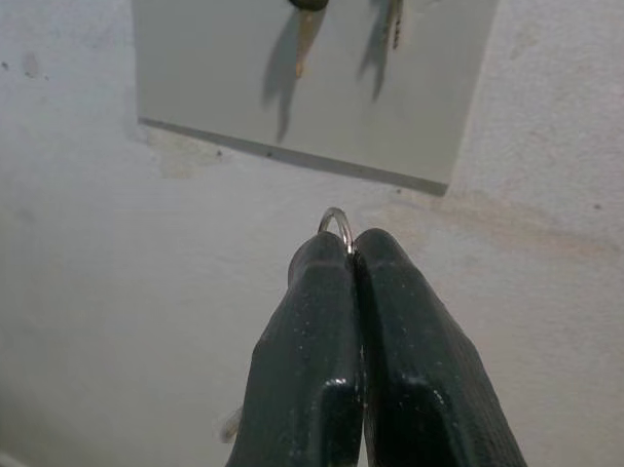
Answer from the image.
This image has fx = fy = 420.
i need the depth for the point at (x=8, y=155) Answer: 50.9 centimetres.
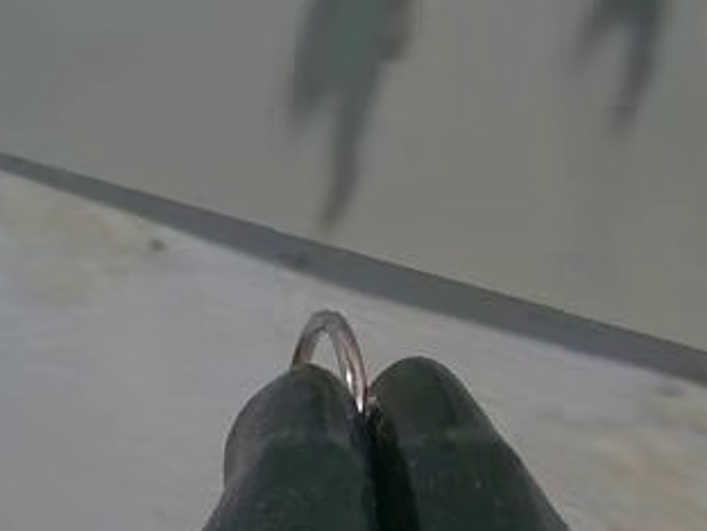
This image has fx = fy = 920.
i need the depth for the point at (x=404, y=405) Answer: 8.5 centimetres.
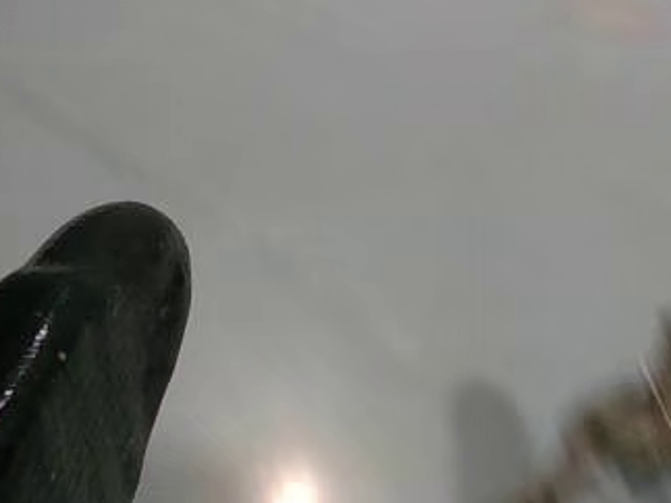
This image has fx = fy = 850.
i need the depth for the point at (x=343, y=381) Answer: 18.0 centimetres.
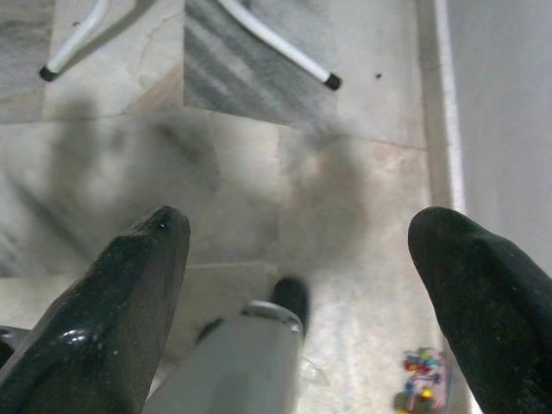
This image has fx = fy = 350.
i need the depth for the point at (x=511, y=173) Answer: 45.2 centimetres.
